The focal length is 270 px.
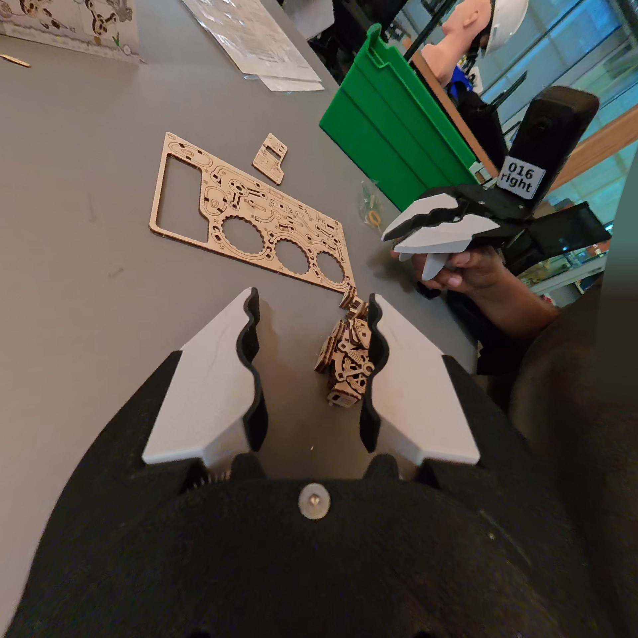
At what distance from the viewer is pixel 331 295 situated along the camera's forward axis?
0.23 m

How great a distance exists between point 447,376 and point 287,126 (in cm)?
33.4

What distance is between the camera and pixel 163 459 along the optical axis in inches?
2.39

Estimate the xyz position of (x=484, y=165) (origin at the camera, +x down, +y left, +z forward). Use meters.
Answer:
(-0.755, -0.816, 1.319)

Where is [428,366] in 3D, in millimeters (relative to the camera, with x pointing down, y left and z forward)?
(15, -35, 87)

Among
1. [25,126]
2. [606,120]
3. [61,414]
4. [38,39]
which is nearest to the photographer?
[61,414]

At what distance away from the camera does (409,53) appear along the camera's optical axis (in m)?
0.93

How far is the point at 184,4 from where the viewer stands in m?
0.27

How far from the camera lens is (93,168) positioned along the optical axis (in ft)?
0.47

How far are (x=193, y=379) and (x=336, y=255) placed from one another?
198 millimetres

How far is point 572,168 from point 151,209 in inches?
115.64

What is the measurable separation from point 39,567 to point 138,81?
269 millimetres

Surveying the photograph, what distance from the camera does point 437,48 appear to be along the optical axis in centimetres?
122.5

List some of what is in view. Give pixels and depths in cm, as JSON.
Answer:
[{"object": "tabletop", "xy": [86, 276], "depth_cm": 12.1}]

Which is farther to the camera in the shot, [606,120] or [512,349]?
[606,120]

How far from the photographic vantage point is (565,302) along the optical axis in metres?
3.59

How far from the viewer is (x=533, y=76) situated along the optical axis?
4.69m

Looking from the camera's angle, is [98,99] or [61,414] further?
[98,99]
